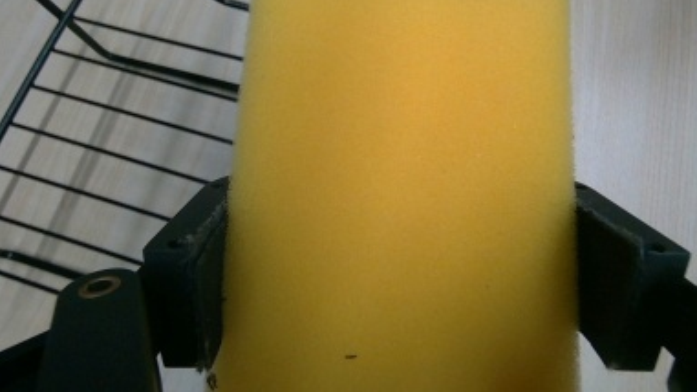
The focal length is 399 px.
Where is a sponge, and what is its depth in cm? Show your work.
Location: (399, 180)
Edges: (233, 176), (572, 176)
Apparent size = 572 - 233 = 339 px
Physical size ≈ 6.8 cm
Distance = focal length * physical size / apparent size = 399 * 6.8 / 339 = 8.0 cm
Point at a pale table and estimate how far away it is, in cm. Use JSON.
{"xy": [665, 72], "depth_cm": 19.6}
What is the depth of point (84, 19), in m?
0.21
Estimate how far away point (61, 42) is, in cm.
20.8
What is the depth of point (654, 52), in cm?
19.9
